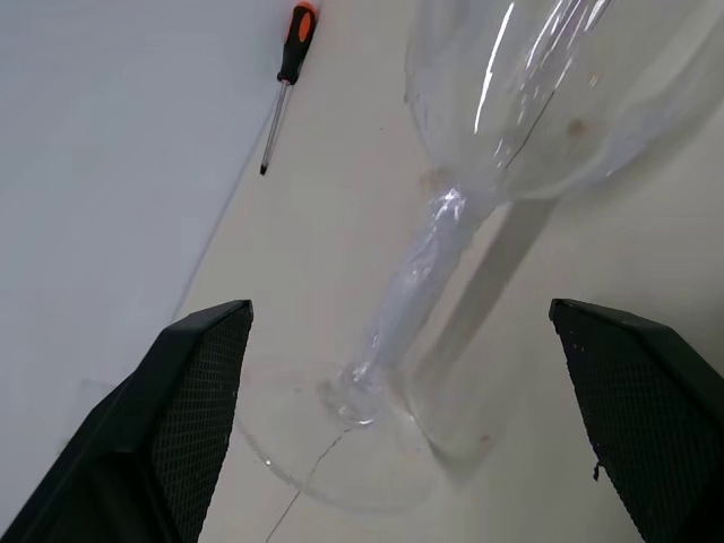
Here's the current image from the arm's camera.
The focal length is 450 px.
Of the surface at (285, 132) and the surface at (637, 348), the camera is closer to the surface at (637, 348).
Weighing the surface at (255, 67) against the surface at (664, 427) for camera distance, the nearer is the surface at (664, 427).
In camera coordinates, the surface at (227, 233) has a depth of forty-nine centimetres.
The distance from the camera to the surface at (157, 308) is fifty-five centimetres.
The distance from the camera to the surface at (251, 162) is fifty centimetres.
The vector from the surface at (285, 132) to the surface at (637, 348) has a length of forty-two centimetres.
